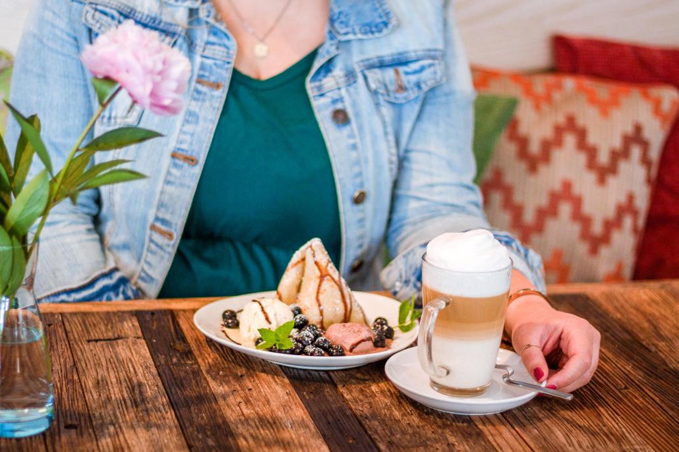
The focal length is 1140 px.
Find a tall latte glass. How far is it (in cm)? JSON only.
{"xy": [462, 311], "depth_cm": 105.9}
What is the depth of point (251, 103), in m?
1.49
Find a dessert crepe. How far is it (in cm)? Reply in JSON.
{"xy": [318, 288], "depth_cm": 119.4}
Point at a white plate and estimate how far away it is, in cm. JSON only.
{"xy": [310, 362], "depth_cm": 111.4}
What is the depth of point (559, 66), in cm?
212.9
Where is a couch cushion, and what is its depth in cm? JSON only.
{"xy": [490, 126], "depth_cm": 186.6}
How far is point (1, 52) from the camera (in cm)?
171.9
